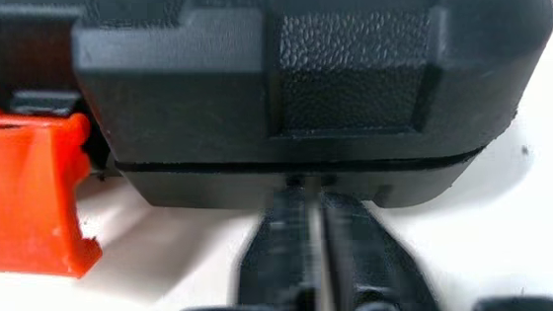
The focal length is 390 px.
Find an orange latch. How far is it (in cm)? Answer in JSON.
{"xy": [31, 162], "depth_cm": 7.7}
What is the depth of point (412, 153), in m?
0.091
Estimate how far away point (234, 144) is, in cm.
8.6
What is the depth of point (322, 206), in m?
0.099
